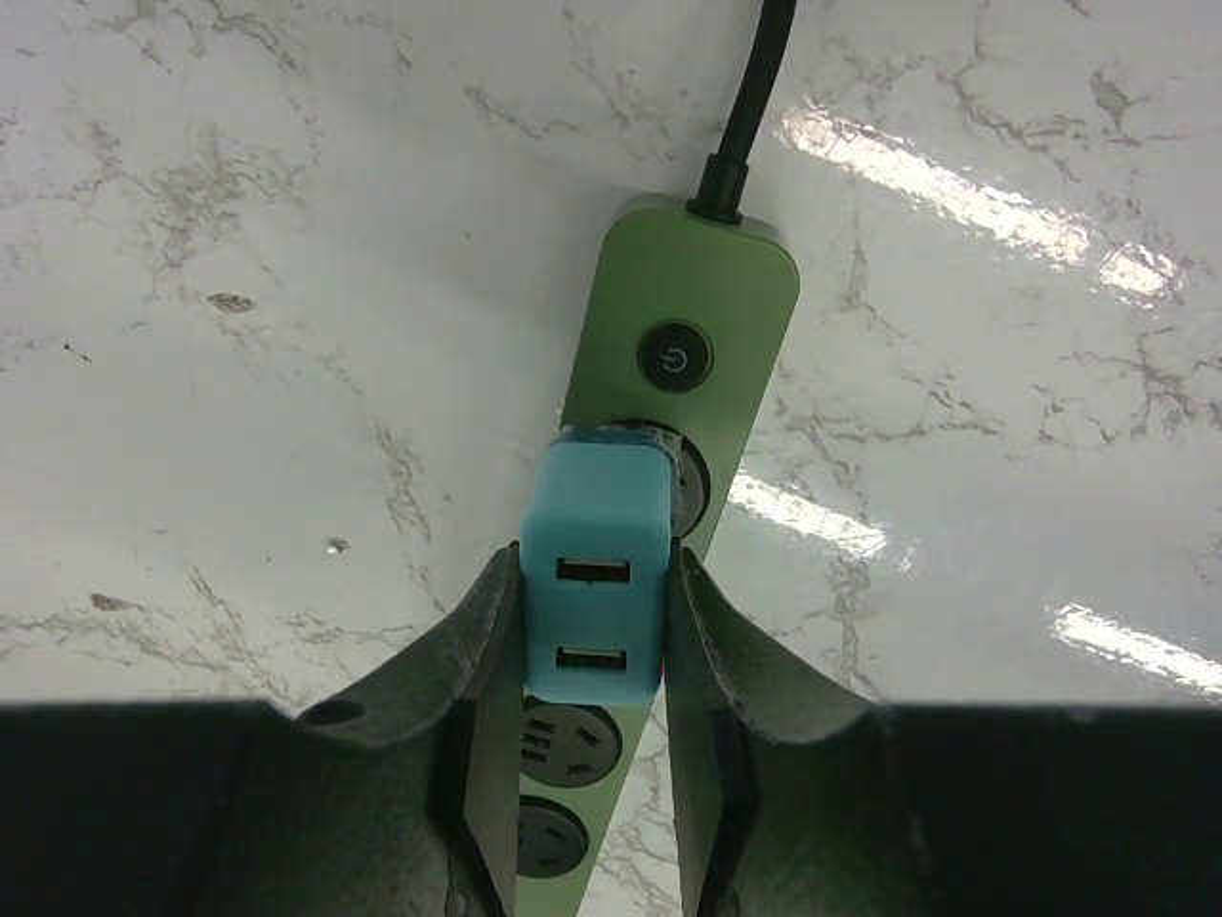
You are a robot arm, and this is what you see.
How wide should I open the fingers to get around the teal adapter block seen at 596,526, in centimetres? 2.5 cm
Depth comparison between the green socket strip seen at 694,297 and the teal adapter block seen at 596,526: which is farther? The green socket strip is more distant.
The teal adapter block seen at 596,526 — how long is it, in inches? It's 2.1 in long.
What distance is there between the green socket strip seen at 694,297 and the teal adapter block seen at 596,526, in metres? Somewhere around 0.066 m.
